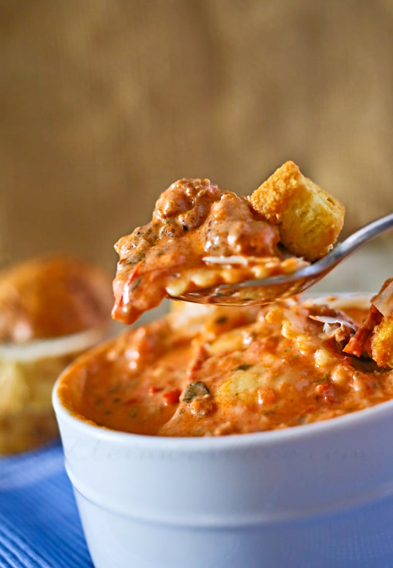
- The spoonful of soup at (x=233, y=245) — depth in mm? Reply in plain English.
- About 221 mm.
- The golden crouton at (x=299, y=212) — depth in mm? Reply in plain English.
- About 230 mm.
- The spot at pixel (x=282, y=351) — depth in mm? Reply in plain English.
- About 240 mm.
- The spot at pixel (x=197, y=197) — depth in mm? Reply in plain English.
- About 238 mm.
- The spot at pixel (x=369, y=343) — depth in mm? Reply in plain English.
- About 233 mm.
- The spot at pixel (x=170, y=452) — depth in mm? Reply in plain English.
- About 207 mm.
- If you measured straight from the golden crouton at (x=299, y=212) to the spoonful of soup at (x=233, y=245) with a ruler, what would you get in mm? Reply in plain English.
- My estimate is 20 mm.
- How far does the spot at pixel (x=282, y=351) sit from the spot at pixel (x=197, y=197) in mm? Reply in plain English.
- I'd say 42 mm.
